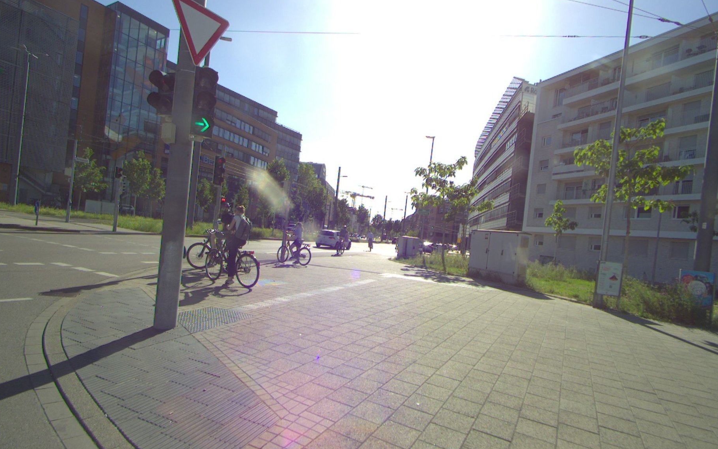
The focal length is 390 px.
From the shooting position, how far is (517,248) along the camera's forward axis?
1403 cm

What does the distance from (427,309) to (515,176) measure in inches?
1941

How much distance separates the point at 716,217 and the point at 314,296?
9912 millimetres

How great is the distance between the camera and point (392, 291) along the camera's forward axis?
32.8 feet

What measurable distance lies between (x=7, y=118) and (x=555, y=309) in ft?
195

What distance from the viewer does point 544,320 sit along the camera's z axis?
783 cm

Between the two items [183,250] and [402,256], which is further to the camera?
[402,256]

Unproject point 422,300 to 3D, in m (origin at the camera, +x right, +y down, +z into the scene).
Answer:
(1.44, 1.68, 8.80)

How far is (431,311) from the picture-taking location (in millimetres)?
7668

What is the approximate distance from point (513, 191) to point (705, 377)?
5050 centimetres

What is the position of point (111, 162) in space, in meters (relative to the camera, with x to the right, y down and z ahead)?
(-37.41, -8.97, 58.53)

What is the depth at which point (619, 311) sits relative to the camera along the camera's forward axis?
10.2 metres

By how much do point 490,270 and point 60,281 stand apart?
1329 centimetres

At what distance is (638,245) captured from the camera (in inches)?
1409

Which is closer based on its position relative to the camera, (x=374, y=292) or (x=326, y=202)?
(x=374, y=292)

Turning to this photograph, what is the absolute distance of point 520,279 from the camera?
46.1ft

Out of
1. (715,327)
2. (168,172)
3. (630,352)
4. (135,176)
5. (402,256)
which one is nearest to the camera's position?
(168,172)

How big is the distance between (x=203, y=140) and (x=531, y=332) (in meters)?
5.87

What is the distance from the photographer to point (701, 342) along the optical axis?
23.7ft

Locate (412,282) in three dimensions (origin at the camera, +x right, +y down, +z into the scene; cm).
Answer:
(170, 177, 1228)

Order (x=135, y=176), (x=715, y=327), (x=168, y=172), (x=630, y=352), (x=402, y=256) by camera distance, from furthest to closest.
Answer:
(x=135, y=176) > (x=402, y=256) > (x=715, y=327) > (x=630, y=352) > (x=168, y=172)

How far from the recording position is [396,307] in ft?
25.3

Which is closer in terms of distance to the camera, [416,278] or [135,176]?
[416,278]
